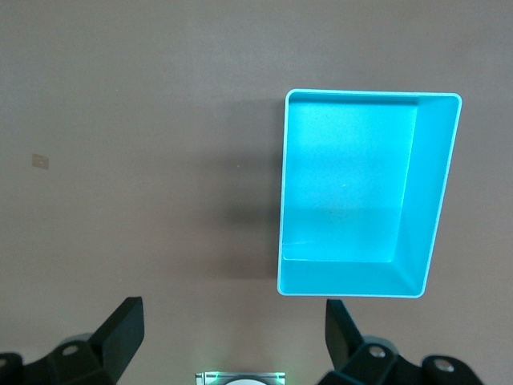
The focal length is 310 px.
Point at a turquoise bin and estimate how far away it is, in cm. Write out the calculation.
Location: (367, 154)
Endpoints: (281, 190), (442, 197)
Size in pixels = sqrt((442 - 281)^2 + (197 - 190)^2) = 161 px
Actual size: about 25.6 cm
Distance = focal length * actual size / size in pixels = 310 * 25.6 / 161 = 49.3 cm
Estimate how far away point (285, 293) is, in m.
0.50
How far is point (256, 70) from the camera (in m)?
0.50
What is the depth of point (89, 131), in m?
0.53
